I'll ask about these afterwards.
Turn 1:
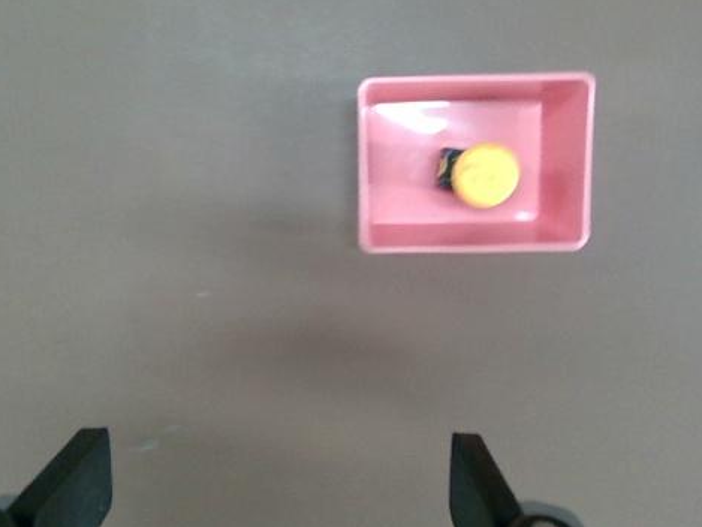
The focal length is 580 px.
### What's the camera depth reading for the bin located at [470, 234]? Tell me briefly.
Depth: 41.0 centimetres.

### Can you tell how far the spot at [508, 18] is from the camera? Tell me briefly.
That's 41.2 centimetres.

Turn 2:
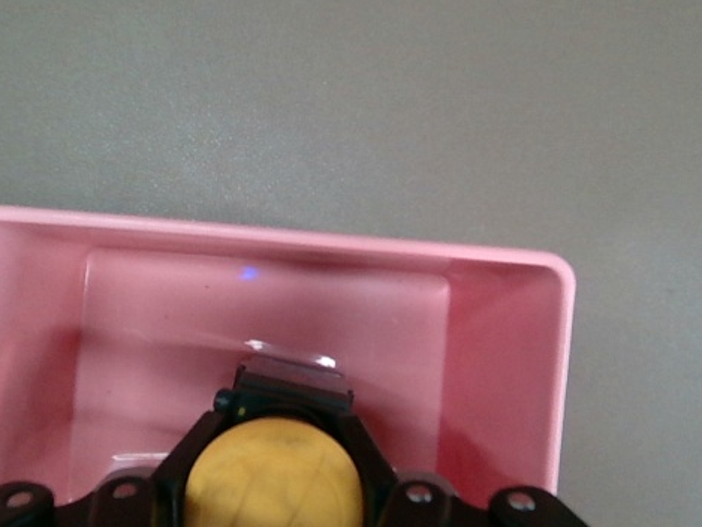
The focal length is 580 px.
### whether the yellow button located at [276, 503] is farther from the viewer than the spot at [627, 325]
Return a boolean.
false

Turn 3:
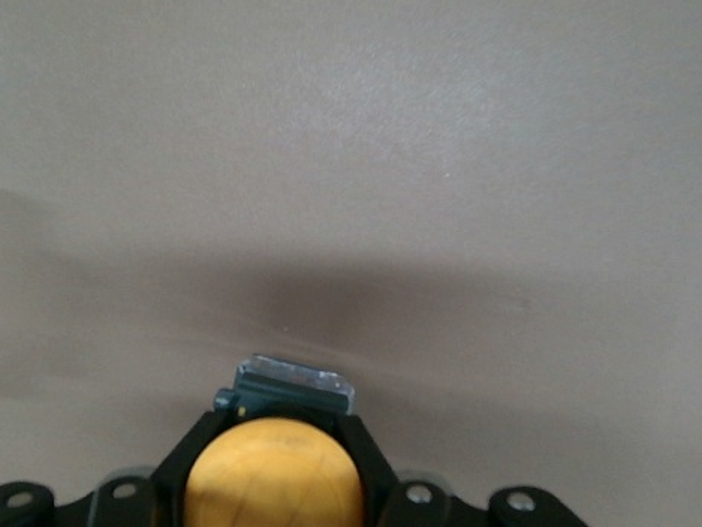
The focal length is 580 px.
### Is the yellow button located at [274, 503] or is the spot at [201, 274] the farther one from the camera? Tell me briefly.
The spot at [201, 274] lies farther out.

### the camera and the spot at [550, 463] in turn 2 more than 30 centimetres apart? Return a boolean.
false

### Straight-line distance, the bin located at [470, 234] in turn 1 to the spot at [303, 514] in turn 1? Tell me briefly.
Best guess: 26.9 centimetres.

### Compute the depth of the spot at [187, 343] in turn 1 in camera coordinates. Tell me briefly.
The camera is 45.4 centimetres from the spot at [187, 343] in turn 1.

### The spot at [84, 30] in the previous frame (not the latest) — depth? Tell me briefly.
Close to 19.1 centimetres.

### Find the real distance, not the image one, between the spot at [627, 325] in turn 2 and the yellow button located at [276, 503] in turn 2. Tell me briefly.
Roughly 16.2 centimetres.

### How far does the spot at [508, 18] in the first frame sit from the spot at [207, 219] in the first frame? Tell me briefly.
26.5 centimetres or so.

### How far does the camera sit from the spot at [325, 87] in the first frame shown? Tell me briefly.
Estimated at 41.8 centimetres.

